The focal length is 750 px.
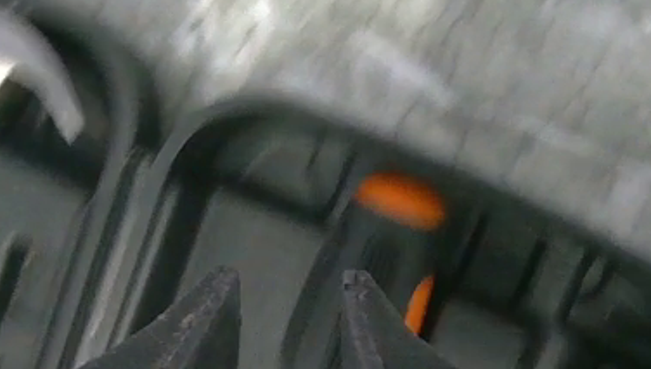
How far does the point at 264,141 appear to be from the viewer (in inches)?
7.67

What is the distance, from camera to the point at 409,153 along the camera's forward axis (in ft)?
0.62

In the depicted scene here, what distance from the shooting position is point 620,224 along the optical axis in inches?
7.51

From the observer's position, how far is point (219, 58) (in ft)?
0.70

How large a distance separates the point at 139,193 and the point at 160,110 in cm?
3.2

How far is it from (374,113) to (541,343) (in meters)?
0.07

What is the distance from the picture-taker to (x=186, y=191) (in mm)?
196

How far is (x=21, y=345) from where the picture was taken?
20.6cm

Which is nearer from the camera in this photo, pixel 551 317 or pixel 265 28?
pixel 551 317

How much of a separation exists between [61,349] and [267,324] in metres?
0.06

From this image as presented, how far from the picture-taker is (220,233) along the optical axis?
19.6 centimetres

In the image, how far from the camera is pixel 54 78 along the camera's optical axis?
0.20 meters

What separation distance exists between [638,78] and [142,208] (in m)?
0.13

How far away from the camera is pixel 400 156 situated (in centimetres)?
18.9

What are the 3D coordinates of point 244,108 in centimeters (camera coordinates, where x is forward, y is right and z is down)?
(19.3, -2.1, -2.0)

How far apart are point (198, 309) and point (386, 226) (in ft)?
0.26

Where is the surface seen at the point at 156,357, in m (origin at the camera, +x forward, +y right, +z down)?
(0.095, -0.022, 0.022)

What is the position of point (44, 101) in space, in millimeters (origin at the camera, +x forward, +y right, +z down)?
(201, -76, -22)

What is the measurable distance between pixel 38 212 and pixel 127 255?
28 millimetres
